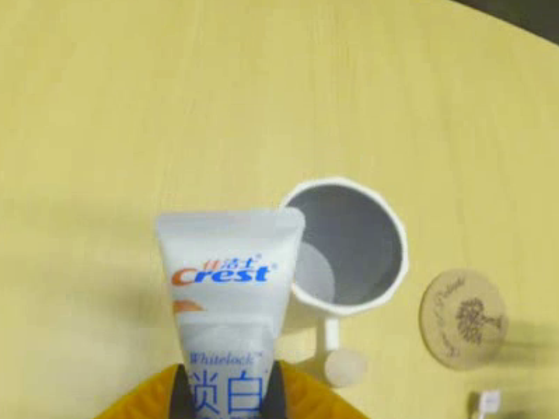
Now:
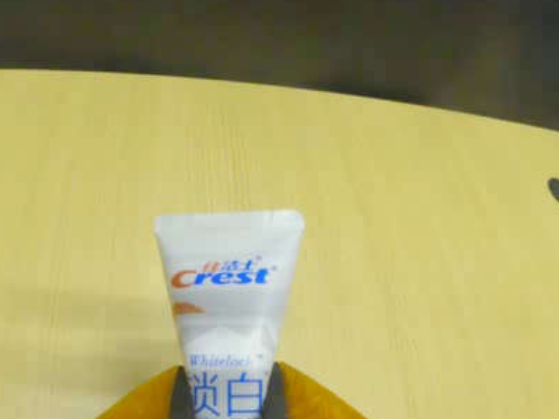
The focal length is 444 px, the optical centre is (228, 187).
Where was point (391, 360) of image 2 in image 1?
[447, 181]
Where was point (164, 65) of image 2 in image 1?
out of view
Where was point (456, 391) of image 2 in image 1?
[494, 221]
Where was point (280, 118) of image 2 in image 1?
[377, 3]
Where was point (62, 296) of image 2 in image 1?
[205, 89]
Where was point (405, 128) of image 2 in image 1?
[474, 32]
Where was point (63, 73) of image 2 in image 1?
out of view
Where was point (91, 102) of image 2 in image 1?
out of view
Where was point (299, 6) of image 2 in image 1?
out of view
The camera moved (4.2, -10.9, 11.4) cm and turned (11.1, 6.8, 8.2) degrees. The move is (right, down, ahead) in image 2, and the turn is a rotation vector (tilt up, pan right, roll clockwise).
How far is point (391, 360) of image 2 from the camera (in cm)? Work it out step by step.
Same point in image 1: (447, 181)
Lens distortion: too large to triangulate
Estimated depth ≈ 31.0 cm
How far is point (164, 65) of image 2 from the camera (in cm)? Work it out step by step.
Same point in image 1: out of view, so can't triangulate
Estimated depth ≈ 50.4 cm
